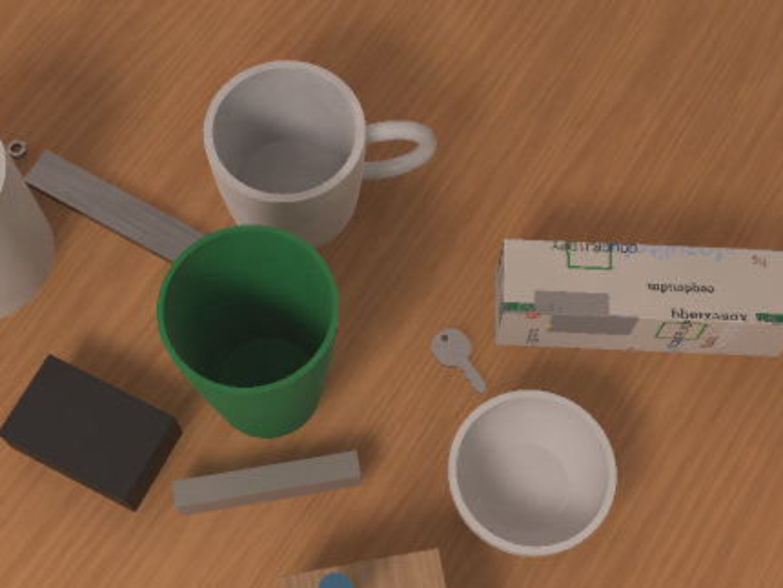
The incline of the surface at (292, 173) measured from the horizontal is 0 deg.
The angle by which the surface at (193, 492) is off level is 1 deg.
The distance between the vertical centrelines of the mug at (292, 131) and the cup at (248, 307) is 118 mm.
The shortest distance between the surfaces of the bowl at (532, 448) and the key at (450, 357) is 23 mm.
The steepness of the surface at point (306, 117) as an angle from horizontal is 85 deg.
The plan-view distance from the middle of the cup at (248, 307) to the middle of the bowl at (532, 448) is 148 mm.
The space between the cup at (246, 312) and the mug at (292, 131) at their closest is 38 mm.
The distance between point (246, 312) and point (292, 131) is 126 mm.
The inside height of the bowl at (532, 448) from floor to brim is 35 mm.
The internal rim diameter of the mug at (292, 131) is 75 mm.
